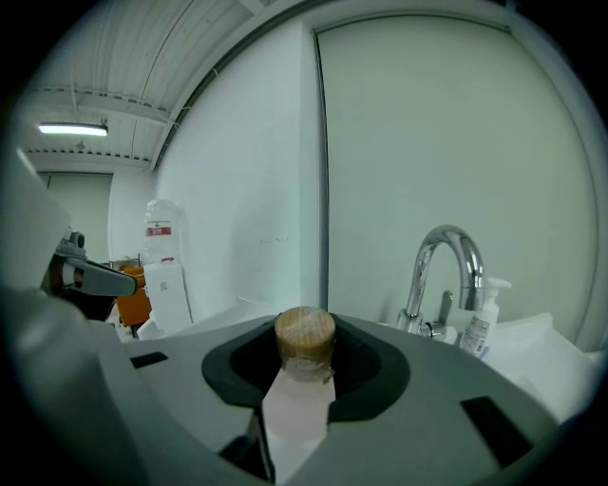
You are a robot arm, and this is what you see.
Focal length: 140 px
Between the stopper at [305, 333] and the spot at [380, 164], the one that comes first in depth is the stopper at [305, 333].
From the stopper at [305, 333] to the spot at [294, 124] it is 50.7 cm.
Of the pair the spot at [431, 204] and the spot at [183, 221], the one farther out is the spot at [183, 221].
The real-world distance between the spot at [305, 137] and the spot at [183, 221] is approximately 100.7 cm.
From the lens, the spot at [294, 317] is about 8.5 cm away.
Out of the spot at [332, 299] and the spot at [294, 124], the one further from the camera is the spot at [332, 299].
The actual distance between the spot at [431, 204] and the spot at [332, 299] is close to 44.1 cm.
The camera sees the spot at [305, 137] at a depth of 38.8 cm.
